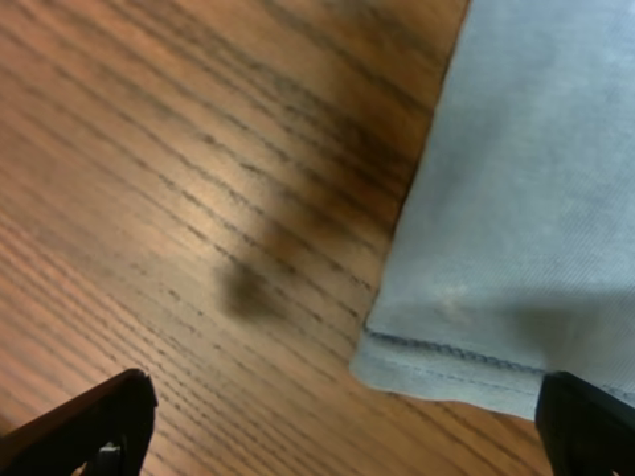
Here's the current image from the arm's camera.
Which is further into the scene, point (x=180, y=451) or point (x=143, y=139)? point (x=180, y=451)
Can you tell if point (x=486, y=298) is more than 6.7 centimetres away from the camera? Yes.
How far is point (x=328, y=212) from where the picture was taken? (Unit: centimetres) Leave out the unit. 10.2
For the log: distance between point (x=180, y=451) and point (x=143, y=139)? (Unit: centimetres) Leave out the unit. 10.1
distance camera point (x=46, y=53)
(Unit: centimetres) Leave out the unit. 10.3
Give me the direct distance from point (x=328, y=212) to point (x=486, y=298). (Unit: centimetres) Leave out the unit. 4.3
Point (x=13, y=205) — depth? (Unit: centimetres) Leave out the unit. 12.2
